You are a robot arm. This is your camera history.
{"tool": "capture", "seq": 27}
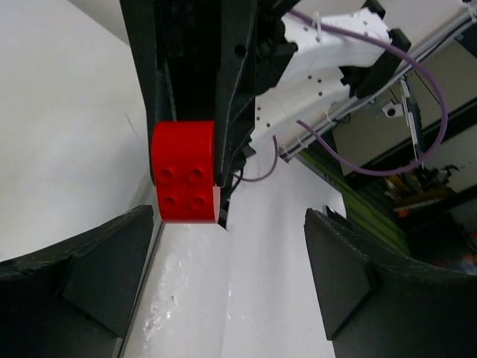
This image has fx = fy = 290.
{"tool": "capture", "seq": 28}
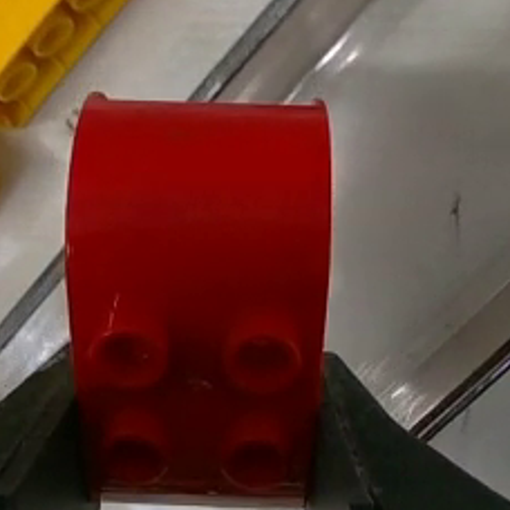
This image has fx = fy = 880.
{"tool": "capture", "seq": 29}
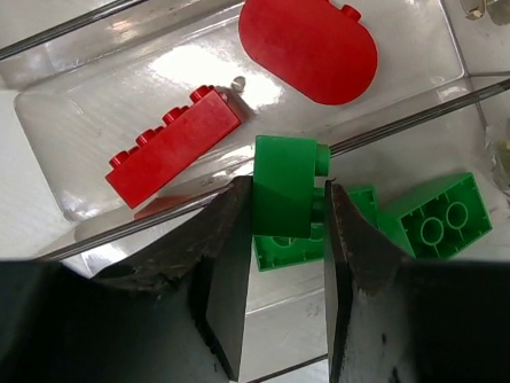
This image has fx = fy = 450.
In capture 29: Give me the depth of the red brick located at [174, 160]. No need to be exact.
197 millimetres.
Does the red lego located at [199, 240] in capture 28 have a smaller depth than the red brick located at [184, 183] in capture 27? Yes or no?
Yes.
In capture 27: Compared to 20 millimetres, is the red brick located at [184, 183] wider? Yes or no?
Yes.
